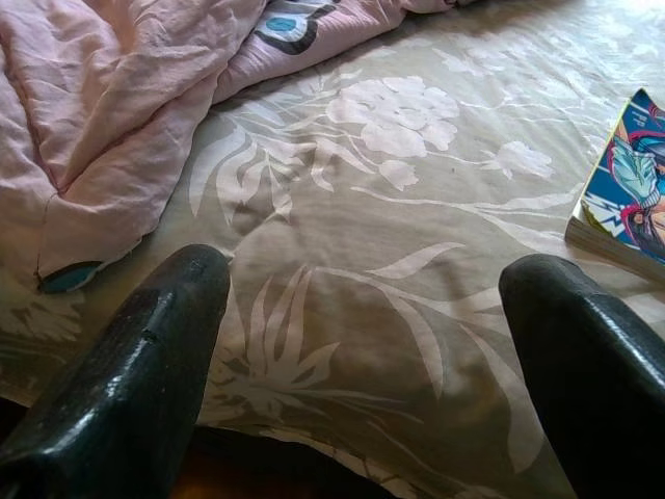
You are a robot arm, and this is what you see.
point 259,76 camera range - 0.344 m
camera-nearest of the book at 628,199 and point 138,54 - point 138,54
camera distance point 125,158 minus point 538,342 - 0.160 m
estimated 3D distance, point 138,54 to the book at 628,199 - 0.334 m
point 388,168 range from camera - 0.309 m
farther item, point 477,44 vs point 440,441 - point 477,44
point 259,76 → point 388,168 length - 0.135 m
